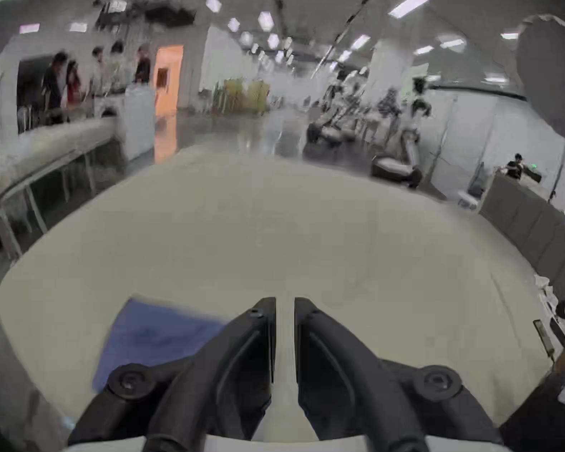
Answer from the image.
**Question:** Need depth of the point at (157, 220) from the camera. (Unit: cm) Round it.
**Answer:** 46 centimetres

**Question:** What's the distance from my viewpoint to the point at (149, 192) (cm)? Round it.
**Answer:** 56 centimetres

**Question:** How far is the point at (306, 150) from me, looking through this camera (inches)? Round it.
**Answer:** 133 inches

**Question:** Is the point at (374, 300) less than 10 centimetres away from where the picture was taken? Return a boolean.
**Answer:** False

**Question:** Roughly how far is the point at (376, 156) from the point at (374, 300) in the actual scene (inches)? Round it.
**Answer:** 106 inches

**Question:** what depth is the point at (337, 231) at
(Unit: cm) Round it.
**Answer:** 55 centimetres

